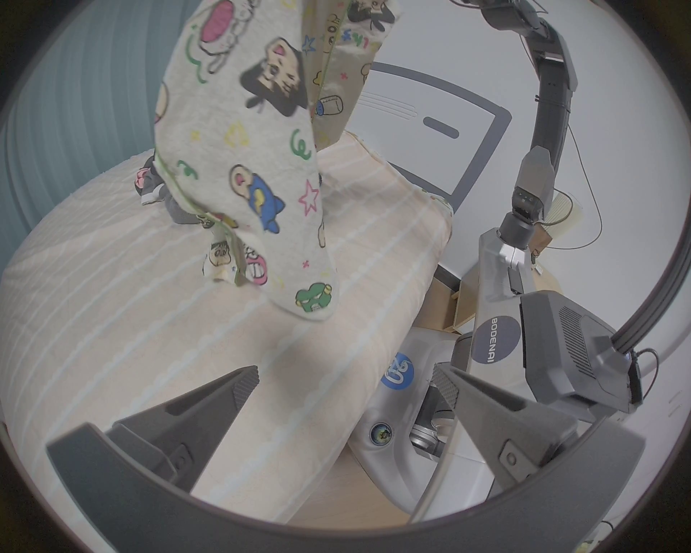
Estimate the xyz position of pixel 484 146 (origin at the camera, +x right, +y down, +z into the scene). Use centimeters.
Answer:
(54.5, -50.4, 52.2)

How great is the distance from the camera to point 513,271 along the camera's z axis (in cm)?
31.3

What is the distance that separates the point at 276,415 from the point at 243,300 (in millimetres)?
169

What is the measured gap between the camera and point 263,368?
8.42 inches

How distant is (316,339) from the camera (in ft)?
0.84

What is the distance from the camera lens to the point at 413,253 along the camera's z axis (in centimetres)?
42.9

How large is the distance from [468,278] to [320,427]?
0.95 metres

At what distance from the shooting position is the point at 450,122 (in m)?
0.53

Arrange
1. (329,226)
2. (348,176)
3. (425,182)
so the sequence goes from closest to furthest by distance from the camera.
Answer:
(329,226), (348,176), (425,182)

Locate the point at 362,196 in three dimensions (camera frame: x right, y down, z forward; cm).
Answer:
(5.3, -23.5, 52.0)

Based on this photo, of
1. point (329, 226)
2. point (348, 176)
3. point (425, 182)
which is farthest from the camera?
point (425, 182)

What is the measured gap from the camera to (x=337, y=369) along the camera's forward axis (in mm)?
238

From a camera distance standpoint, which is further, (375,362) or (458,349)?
(458,349)

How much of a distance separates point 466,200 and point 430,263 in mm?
503

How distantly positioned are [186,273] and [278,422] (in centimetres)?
27.5

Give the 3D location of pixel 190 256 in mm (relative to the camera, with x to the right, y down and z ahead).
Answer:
(-282, -36, 280)

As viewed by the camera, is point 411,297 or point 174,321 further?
point 411,297

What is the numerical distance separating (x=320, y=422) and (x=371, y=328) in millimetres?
154

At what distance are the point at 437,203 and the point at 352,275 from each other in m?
0.53

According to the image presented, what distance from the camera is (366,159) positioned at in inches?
24.99

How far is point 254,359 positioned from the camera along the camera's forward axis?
0.711 ft

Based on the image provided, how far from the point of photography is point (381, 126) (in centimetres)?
67.8

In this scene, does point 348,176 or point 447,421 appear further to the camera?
point 348,176
